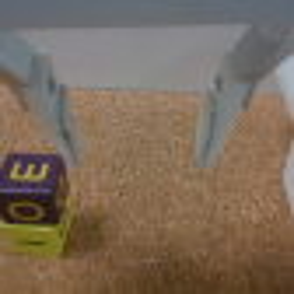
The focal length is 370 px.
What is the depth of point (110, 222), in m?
0.286
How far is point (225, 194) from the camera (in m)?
0.309
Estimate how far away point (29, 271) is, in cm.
25.7
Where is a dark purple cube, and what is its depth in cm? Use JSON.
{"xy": [33, 187], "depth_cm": 22.2}
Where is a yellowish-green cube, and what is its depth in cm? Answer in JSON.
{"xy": [36, 239], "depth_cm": 25.2}
